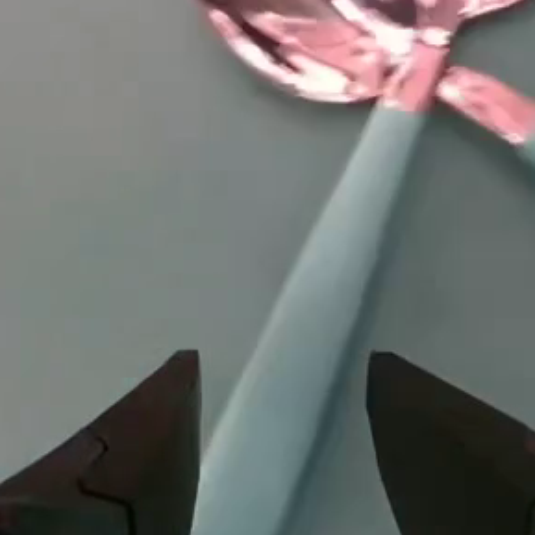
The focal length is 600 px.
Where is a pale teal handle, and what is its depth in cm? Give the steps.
Position in the image: (267, 432)
Edge pixels: (260, 340), (340, 370)
Apparent span = sqrt((340 - 260)^2 + (370 - 340)^2) = 85 px
Physical span ≈ 1.7 cm
Depth = focal length * physical span / apparent span = 600 * 1.7 / 85 = 12.0 cm
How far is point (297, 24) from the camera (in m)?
0.131
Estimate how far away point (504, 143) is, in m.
0.123
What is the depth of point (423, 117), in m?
0.125
